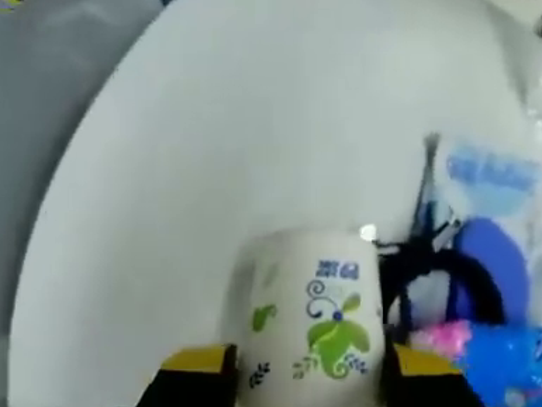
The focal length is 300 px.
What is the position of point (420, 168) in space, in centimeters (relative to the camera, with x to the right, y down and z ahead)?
(10.1, -2.5, 18.6)

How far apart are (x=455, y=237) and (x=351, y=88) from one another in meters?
0.128

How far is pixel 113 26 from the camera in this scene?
199mm

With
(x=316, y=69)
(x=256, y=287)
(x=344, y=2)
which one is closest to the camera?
(x=256, y=287)

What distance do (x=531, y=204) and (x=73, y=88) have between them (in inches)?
15.03

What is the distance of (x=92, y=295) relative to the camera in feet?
0.514

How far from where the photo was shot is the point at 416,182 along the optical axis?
183 mm

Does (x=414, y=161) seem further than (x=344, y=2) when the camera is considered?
No

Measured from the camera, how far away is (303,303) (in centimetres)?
10.0

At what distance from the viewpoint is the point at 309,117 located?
19.3 centimetres

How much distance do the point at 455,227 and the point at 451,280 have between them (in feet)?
0.118

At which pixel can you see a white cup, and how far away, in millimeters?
(310, 345), 90 millimeters

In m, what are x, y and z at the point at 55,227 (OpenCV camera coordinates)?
(-0.150, 0.014, 0.167)

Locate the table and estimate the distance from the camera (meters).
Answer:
(266, 100), 0.195 meters

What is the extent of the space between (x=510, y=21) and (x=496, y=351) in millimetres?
430

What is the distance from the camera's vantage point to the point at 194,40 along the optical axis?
210mm

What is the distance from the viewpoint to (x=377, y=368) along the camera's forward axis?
8.8 centimetres

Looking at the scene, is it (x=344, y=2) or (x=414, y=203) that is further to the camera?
(x=344, y=2)

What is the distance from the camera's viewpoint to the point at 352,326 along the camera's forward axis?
0.307 feet
